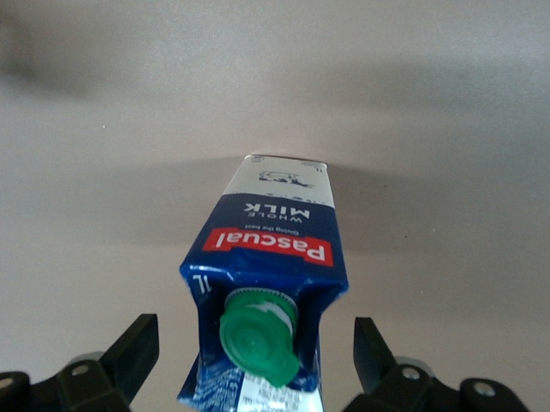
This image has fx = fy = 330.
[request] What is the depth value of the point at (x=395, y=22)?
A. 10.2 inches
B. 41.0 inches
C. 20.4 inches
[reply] A. 10.2 inches
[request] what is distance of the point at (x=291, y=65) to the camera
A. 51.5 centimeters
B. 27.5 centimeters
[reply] B. 27.5 centimeters
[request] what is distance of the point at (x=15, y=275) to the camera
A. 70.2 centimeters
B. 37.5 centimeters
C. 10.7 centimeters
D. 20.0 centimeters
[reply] B. 37.5 centimeters
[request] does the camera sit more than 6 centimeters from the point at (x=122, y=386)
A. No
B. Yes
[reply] B. Yes
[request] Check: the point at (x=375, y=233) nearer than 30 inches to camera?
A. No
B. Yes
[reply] B. Yes
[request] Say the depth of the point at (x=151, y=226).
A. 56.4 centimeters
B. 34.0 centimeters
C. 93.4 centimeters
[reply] B. 34.0 centimeters
